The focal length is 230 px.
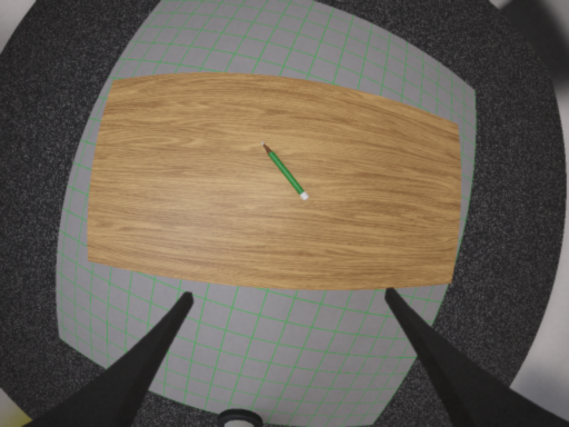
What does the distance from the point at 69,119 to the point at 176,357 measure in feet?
5.820

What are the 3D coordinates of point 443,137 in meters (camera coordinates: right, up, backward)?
(0.303, 0.145, -0.348)

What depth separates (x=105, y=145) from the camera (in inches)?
11.28

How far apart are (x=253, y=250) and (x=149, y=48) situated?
0.405 m

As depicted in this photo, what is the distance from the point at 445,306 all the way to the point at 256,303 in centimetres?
169.5

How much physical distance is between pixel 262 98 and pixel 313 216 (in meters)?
0.191

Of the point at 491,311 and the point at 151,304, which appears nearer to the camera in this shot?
the point at 151,304

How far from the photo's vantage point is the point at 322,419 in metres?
0.335

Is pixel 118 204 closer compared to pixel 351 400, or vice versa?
pixel 118 204

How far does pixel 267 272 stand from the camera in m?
0.318

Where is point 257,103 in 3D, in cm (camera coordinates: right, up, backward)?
(-4.0, 16.2, -31.2)

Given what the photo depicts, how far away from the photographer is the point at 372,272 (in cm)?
33.5

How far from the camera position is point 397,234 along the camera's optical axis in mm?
338

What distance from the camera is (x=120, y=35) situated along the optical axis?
1.042 meters

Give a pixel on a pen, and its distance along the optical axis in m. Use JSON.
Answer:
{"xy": [286, 172], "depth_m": 0.309}

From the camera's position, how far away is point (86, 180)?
28.4 cm

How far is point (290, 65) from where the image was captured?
0.317 meters
